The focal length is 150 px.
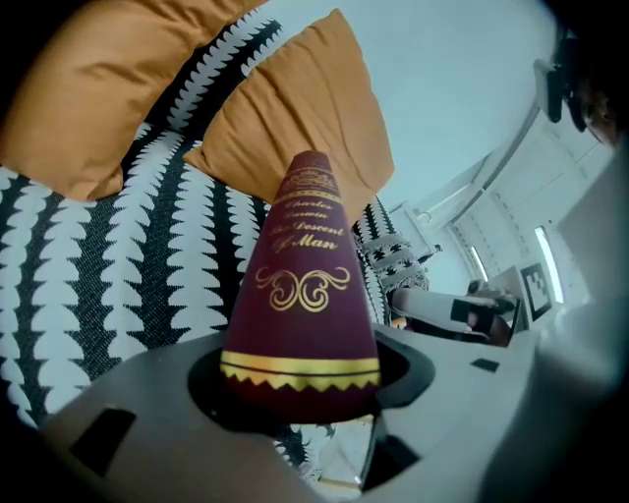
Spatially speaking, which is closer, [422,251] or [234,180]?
[234,180]

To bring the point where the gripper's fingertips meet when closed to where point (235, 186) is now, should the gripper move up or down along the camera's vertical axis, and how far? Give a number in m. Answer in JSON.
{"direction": "up", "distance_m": 0.150}

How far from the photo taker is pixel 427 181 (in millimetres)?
1020

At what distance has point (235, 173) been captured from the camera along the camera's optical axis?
18.9 cm

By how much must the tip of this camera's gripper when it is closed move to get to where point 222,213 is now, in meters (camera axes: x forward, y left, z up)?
(0.056, 0.119, 0.099)

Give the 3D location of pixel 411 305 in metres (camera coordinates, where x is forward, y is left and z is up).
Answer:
(0.109, -0.087, -0.048)

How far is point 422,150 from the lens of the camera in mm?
658

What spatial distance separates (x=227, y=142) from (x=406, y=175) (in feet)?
3.59

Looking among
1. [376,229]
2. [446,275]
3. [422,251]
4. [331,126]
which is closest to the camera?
[331,126]

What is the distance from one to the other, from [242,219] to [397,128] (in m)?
0.75

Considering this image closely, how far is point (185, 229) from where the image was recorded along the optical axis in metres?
0.12

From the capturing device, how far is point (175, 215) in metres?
0.12

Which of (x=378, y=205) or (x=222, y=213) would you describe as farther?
(x=378, y=205)

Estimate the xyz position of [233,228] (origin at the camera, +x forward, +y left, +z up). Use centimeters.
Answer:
(16.8, 9.5, 2.7)

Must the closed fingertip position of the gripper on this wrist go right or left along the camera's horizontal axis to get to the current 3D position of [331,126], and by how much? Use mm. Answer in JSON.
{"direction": "right", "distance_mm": 28}

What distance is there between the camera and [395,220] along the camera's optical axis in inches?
51.56

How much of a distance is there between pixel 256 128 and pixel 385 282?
22.34 inches

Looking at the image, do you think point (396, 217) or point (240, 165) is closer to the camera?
point (240, 165)

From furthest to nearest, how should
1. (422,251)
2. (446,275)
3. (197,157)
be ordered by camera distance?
1. (446,275)
2. (422,251)
3. (197,157)

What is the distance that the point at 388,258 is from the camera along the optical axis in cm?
50.0

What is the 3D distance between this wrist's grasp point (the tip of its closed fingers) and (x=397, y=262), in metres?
0.48

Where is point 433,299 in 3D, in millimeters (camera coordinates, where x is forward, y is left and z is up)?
(99, -103, -41)

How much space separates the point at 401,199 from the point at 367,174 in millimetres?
1082

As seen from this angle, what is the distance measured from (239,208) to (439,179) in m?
1.72

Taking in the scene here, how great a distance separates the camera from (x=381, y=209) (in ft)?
1.80

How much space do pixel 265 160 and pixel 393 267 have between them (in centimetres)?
50.8

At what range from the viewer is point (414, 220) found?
1.21m
